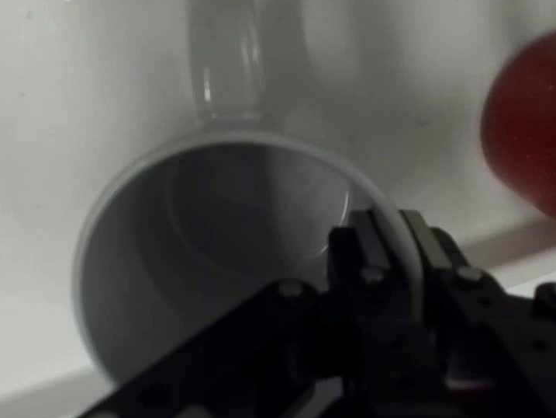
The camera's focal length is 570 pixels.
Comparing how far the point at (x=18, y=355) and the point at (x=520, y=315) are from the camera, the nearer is the point at (x=520, y=315).
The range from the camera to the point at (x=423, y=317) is 0.137m.
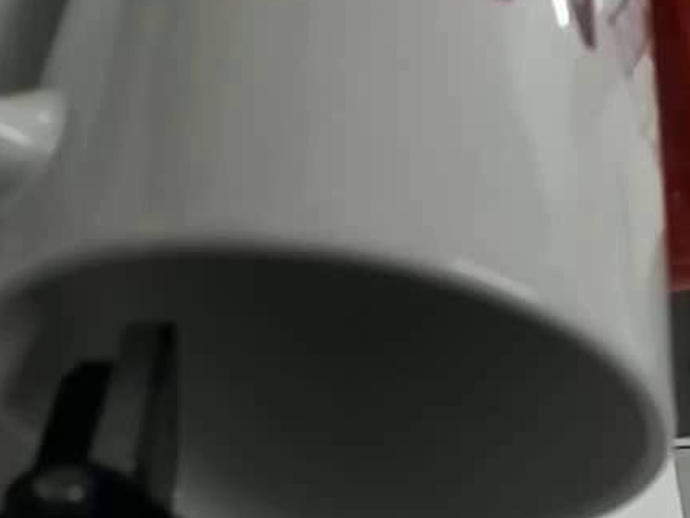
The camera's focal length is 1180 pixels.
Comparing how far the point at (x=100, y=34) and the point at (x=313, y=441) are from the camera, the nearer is the point at (x=100, y=34).
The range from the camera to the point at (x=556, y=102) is 0.131m.
